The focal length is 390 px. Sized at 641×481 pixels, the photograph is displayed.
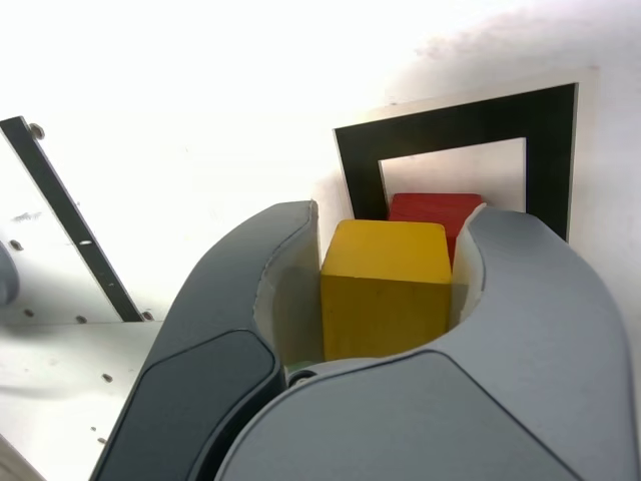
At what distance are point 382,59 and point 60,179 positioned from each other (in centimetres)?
19.8

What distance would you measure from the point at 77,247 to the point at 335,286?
0.215m

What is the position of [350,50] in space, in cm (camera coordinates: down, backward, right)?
(-7.9, -16.1, 1.4)

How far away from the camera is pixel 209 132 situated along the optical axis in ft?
0.638

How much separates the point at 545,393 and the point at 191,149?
0.621ft

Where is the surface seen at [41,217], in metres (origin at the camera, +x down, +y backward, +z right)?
(-0.015, -0.252, -0.180)

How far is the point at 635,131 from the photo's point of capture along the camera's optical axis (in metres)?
0.153

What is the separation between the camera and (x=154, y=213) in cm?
22.9

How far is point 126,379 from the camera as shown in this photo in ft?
1.078

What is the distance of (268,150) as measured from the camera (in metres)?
0.192

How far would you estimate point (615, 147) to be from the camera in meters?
0.157

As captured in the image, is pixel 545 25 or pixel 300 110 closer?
pixel 545 25

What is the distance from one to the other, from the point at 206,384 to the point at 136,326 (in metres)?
0.253

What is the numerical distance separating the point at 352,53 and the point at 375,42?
0.034 feet

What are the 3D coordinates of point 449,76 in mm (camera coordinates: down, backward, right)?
(-67, -158, 54)

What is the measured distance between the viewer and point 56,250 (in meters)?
0.265

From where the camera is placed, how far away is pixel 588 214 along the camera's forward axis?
17.3 cm

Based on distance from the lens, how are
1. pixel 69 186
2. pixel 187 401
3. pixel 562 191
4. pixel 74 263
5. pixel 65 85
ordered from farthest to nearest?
1. pixel 74 263
2. pixel 69 186
3. pixel 65 85
4. pixel 562 191
5. pixel 187 401

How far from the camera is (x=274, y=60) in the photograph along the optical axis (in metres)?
0.170

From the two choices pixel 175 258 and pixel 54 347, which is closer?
pixel 175 258

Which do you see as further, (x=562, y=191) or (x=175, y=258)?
(x=175, y=258)

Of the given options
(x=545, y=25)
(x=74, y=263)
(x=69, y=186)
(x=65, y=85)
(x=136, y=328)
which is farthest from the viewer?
(x=136, y=328)
